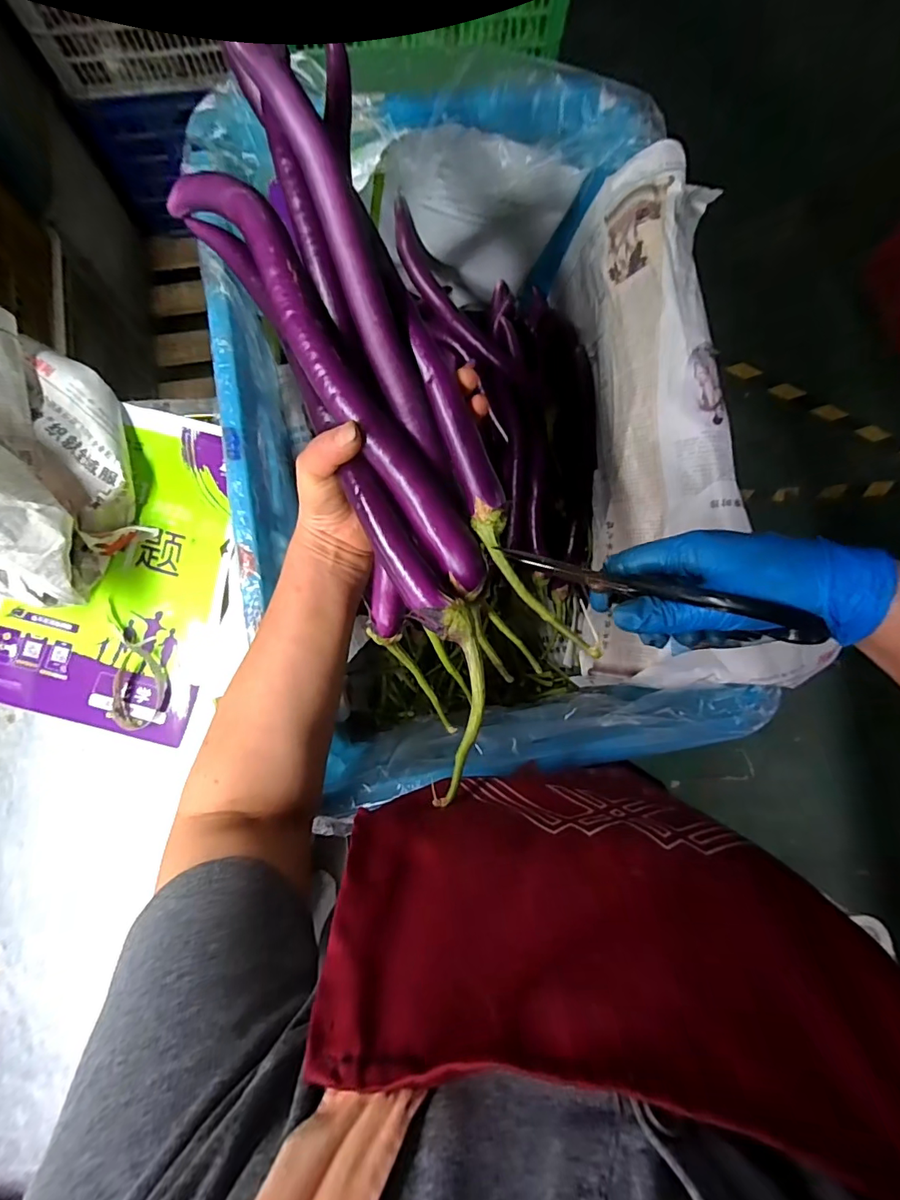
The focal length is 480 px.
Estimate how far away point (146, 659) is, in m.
0.45
